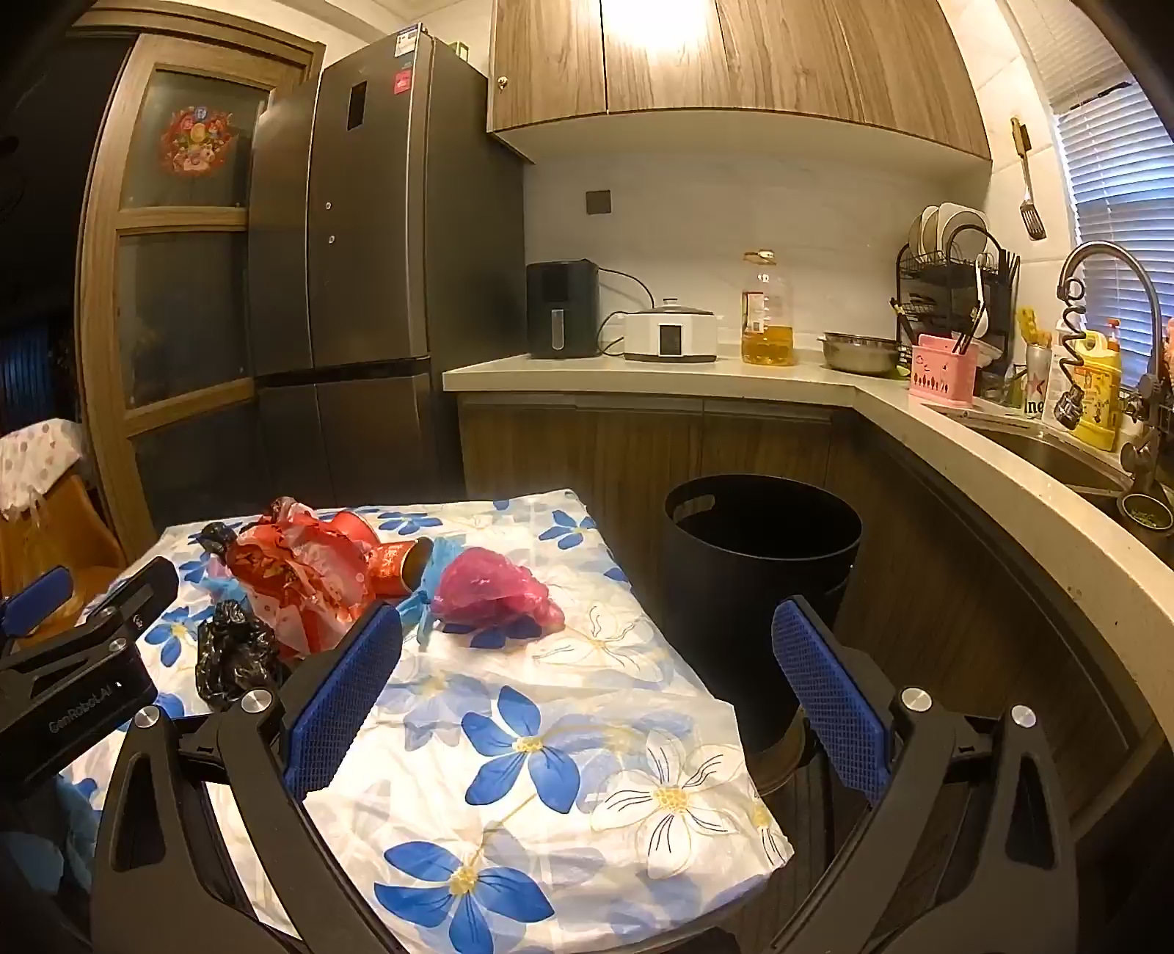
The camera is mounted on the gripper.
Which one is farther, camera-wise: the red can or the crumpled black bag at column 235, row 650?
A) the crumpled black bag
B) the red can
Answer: B)
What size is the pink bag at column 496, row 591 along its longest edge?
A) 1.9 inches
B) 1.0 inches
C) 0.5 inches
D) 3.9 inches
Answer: D)
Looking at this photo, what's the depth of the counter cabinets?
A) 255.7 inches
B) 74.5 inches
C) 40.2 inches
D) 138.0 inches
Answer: C)
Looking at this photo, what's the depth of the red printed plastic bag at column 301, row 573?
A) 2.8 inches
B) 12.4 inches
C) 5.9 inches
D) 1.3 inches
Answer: B)
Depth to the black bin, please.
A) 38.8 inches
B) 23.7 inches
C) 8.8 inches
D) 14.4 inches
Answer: D)
